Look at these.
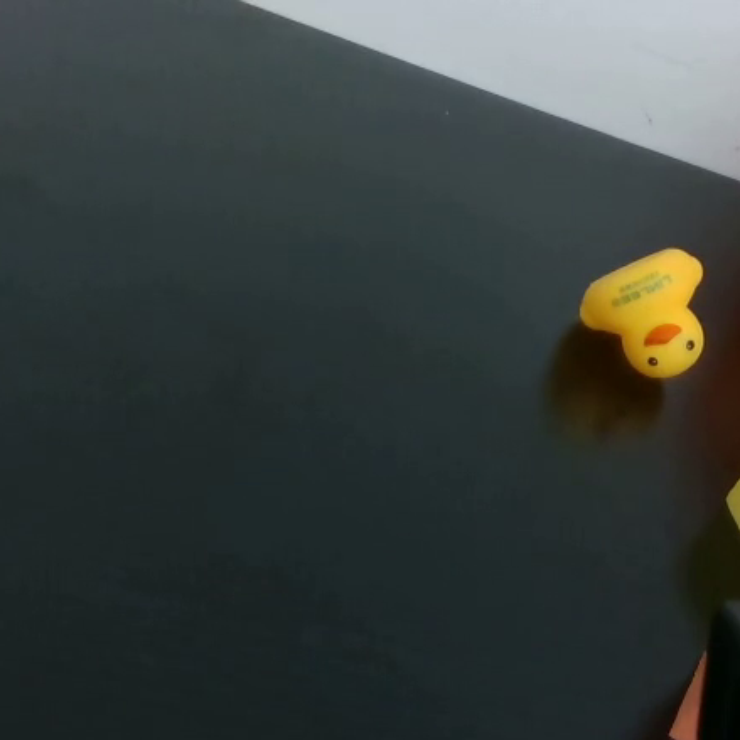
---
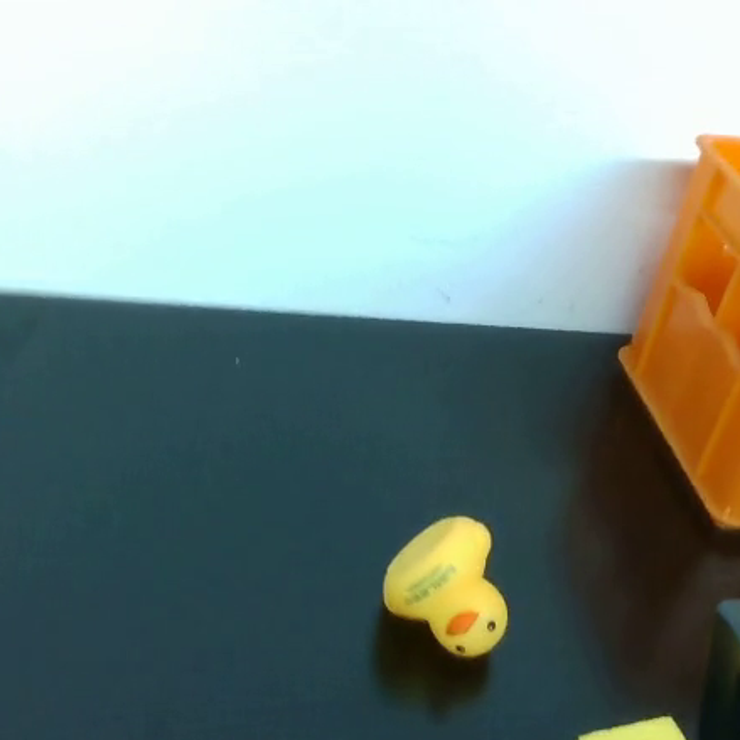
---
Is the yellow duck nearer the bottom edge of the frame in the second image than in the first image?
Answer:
yes
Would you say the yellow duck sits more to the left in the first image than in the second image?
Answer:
no
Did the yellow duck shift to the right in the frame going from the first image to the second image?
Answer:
no
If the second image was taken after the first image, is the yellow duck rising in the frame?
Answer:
no
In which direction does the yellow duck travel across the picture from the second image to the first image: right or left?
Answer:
right
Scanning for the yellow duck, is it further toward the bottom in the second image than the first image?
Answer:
yes
